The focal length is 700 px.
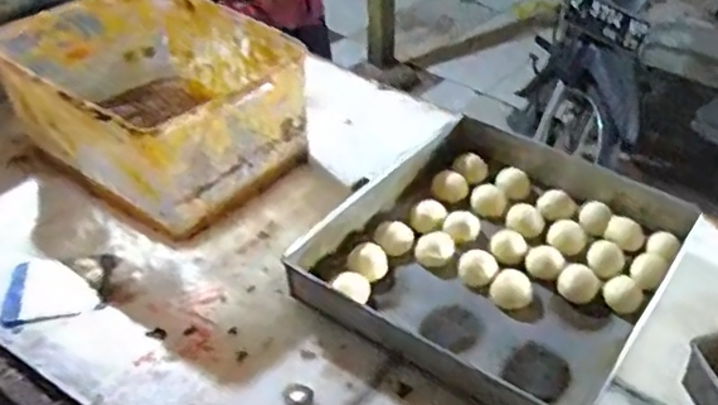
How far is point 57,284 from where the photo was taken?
0.984 meters

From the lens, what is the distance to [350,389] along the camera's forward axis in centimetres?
82.9

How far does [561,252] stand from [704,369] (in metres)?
0.374

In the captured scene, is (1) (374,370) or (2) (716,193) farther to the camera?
(2) (716,193)

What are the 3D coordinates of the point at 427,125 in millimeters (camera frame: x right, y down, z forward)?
(127, -138, 1260)

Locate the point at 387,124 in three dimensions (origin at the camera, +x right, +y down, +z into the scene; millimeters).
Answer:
(56, -139, 1265)

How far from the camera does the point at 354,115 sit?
1256mm

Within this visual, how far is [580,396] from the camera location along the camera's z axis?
2.593ft

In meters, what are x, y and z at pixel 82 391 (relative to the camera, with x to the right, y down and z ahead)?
(-0.292, 0.207, 0.863)

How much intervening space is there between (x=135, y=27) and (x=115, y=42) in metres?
0.039

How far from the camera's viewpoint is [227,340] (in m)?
0.893

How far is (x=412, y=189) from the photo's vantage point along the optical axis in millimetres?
1101

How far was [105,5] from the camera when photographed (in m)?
1.168

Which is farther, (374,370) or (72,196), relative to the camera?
(72,196)

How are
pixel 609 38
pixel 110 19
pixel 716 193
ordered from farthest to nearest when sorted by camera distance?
pixel 716 193, pixel 609 38, pixel 110 19

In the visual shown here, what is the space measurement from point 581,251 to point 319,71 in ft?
1.849

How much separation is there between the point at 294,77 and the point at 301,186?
0.534 ft

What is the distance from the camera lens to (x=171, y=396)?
845 mm

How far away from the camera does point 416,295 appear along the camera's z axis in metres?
0.921

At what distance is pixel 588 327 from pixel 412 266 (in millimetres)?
247

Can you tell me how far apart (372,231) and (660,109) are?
1.913 m

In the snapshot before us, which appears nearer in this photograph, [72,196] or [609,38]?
[72,196]

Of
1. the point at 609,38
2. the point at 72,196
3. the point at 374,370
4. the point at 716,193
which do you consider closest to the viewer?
the point at 374,370
